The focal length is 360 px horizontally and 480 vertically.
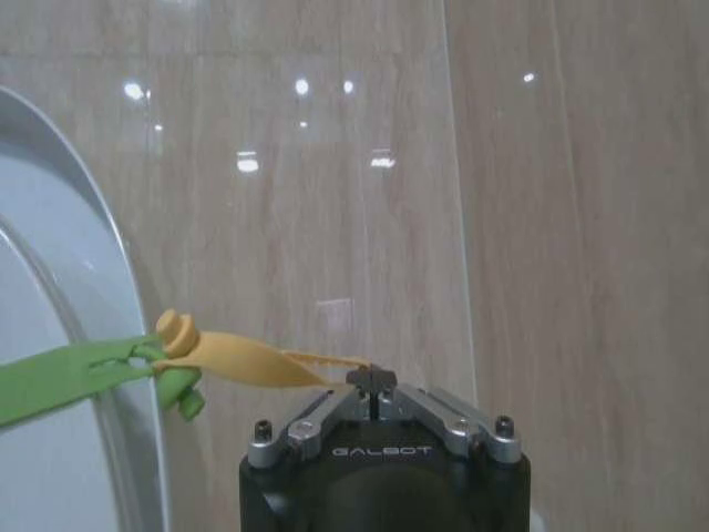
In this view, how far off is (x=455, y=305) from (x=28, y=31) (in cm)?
73.8

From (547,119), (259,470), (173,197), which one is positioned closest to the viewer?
(259,470)

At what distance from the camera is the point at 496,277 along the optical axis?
54.1 cm

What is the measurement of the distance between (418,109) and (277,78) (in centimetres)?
23.9

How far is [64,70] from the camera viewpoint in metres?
0.56

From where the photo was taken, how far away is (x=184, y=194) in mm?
552

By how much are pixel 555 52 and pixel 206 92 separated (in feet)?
1.64

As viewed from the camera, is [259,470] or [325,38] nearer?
[259,470]

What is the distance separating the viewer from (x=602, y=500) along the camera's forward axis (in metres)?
0.35

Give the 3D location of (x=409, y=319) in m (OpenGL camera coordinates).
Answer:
(0.073, -0.054, -0.550)

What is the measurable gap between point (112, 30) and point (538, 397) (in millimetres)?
756

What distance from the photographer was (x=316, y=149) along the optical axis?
58.5cm

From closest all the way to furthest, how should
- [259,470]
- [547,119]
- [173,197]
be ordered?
[259,470], [547,119], [173,197]

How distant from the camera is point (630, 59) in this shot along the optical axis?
29.9 centimetres

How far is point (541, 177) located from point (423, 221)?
19.0cm

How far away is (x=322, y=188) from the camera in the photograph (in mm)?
575

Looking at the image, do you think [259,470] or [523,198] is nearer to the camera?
[259,470]

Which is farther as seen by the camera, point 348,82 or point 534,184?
point 348,82

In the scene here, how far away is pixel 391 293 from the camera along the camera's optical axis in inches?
21.86

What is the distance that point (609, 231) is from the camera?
328 mm

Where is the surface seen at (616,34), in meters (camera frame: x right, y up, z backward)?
(0.221, 0.154, -0.312)

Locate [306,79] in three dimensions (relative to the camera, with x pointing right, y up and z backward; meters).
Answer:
(-0.092, 0.243, -0.604)

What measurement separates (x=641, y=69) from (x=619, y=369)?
7.51 inches
